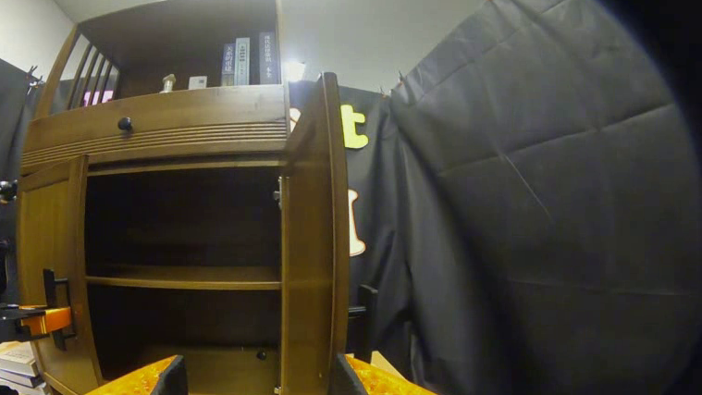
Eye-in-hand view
Operator: Distance, point x=345, y=77 to point x=425, y=339?
[A] 118 inches [B] 13 inches [C] 27 inches [D] 56 inches
Robot: D
Operator: point x=234, y=334 or point x=469, y=251 nearer to camera
[A] point x=234, y=334 [B] point x=469, y=251
Robot: A
Operator: I'm wondering how far point x=469, y=251 is from point x=234, y=334.
[A] 32 inches [B] 67 inches [C] 15 inches
Robot: A
Operator: Length of the straight line joining point x=457, y=219 and point x=361, y=186?
[A] 11 inches [B] 7 inches [C] 19 inches [D] 31 inches
Robot: C
